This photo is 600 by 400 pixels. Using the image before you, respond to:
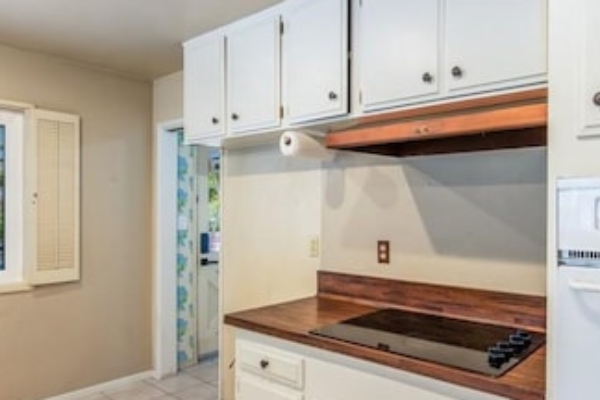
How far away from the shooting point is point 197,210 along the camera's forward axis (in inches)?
166

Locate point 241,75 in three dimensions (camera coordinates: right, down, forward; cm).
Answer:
(-28, -67, 257)

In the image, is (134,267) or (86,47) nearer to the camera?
(86,47)

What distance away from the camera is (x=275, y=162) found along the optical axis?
2945 mm

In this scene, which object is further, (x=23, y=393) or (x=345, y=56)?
(x=23, y=393)

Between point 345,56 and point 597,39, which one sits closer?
point 597,39

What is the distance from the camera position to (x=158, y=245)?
391cm

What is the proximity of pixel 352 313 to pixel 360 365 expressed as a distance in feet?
1.73

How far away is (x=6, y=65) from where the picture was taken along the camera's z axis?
11.1 feet

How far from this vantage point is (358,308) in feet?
7.24

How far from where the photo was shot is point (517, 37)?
1468 mm

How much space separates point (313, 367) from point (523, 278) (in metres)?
0.91

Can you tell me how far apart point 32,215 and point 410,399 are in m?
2.96

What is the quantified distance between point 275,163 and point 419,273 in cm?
124

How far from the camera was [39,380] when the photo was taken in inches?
136

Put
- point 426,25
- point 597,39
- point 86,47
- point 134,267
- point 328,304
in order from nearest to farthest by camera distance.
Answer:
1. point 597,39
2. point 426,25
3. point 328,304
4. point 86,47
5. point 134,267

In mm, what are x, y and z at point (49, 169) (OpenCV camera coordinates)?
(-1668, -201, 3507)

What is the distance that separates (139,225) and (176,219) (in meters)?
0.28

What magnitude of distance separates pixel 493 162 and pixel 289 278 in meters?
1.44

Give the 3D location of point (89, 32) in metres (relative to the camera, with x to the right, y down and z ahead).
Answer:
(-1.20, -0.99, 3.00)

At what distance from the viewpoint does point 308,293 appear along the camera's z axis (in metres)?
2.67

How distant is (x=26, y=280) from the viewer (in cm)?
342

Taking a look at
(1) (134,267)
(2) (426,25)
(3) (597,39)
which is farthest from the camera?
(1) (134,267)
